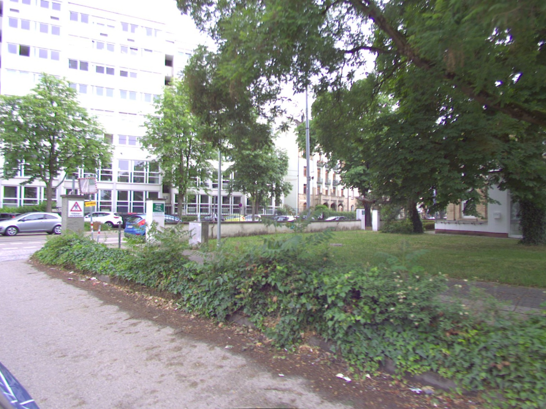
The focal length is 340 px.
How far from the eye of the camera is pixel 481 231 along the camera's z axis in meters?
21.1

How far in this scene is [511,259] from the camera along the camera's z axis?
8200 mm

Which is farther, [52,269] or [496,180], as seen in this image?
[496,180]

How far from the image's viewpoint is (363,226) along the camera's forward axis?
27396 millimetres

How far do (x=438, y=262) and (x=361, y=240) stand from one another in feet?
25.3

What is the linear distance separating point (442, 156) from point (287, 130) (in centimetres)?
488

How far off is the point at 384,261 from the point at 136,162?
4040 cm

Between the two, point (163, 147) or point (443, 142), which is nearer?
point (443, 142)

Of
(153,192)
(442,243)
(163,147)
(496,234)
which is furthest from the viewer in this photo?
(153,192)

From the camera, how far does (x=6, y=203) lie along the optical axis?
37643 mm

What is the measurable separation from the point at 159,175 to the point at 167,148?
21.4ft

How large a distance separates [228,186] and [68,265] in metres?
45.9

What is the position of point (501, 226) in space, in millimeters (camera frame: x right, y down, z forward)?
(13120, 1239, 19695)

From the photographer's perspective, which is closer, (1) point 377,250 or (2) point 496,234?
(1) point 377,250

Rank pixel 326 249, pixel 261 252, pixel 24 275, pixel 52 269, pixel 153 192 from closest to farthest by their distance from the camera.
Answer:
pixel 24 275 → pixel 52 269 → pixel 261 252 → pixel 326 249 → pixel 153 192

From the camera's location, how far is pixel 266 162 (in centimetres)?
2475

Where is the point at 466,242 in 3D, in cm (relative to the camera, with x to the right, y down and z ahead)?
(838, 158, 1485)

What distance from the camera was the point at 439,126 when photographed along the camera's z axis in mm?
11220

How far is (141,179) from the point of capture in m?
43.1

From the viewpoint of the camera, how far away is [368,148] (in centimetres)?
1331

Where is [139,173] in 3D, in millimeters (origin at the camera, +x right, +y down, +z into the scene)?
(-16880, -3800, 42786)

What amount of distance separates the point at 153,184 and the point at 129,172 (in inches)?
124

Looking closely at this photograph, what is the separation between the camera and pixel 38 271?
7890mm
